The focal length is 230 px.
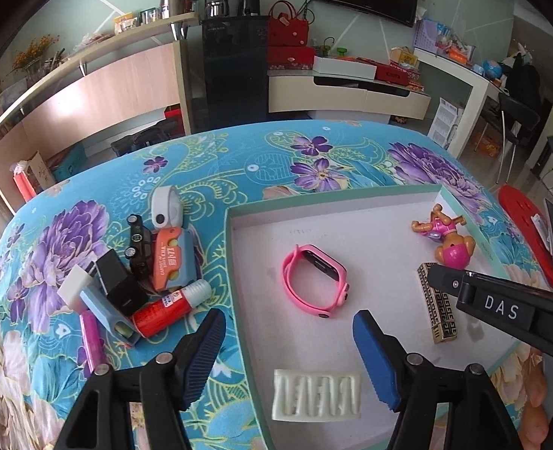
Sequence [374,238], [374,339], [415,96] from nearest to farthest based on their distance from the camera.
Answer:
[374,339]
[374,238]
[415,96]

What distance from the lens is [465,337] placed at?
15.0 centimetres

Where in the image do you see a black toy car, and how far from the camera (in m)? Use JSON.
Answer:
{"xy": [138, 245], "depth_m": 0.196}

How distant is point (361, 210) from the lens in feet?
0.852

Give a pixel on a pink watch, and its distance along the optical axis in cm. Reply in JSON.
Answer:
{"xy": [315, 283], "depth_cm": 19.7}

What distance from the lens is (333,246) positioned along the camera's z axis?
0.225 meters

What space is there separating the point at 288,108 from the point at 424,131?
124.0 cm

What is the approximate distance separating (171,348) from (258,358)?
73 millimetres

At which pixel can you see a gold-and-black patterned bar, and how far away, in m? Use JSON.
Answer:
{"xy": [439, 309], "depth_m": 0.158}

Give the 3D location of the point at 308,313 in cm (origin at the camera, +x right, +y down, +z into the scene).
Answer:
(2.5, 7.1, 17.5)

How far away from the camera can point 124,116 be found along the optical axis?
41.73 inches

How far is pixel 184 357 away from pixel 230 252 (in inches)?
5.09

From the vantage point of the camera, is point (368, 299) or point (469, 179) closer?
point (368, 299)

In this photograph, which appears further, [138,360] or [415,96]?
[415,96]

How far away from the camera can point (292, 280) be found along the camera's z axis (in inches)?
7.83

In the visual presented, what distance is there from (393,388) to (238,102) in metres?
1.309

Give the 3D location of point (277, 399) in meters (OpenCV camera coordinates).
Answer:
(-0.001, 0.094, 0.099)

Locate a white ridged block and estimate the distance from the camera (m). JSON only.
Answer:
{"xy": [315, 396], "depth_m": 0.099}

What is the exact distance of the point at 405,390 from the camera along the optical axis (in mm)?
53

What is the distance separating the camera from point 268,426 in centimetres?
11.7

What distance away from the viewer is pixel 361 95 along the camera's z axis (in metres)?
1.261

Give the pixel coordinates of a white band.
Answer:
(165, 208)

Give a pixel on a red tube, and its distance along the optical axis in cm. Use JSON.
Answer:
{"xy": [167, 309], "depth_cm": 16.4}
